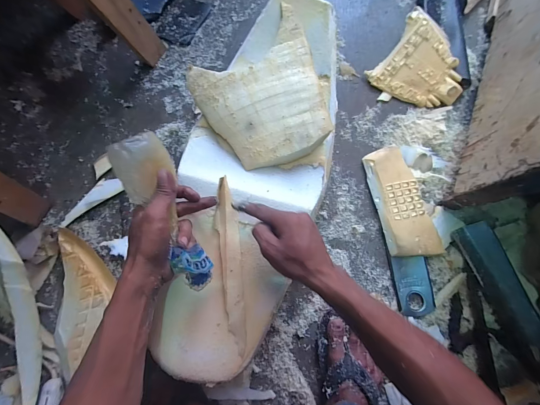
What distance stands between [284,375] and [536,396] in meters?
0.478

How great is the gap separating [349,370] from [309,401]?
0.348 feet

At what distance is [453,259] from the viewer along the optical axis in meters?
0.572

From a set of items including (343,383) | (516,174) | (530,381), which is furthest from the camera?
(530,381)

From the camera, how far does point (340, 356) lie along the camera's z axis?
503 mm

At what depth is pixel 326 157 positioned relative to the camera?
48.5cm

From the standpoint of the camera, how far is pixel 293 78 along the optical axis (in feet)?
1.479

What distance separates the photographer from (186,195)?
1.260 feet

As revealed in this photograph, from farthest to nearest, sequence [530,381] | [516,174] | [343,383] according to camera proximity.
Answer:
[530,381]
[343,383]
[516,174]

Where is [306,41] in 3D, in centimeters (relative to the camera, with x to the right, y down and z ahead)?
(6.1, -26.8, 45.7)

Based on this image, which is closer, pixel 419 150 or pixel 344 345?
pixel 344 345

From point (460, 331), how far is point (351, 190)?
0.350 meters

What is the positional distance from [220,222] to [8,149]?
1.632 feet

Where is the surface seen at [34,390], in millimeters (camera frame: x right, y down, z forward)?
(-386, 307, 448)

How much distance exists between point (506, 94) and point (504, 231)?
28.0 cm

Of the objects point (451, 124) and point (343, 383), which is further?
point (451, 124)

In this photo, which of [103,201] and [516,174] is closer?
[516,174]

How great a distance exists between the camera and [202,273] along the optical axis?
35.8 cm

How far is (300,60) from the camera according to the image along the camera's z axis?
0.455 metres

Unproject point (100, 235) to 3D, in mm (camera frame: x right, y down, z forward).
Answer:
(-341, 67, 550)

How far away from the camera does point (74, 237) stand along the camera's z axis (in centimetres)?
50.8

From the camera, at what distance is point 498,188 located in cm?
45.8

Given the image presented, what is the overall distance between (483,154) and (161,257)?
562mm
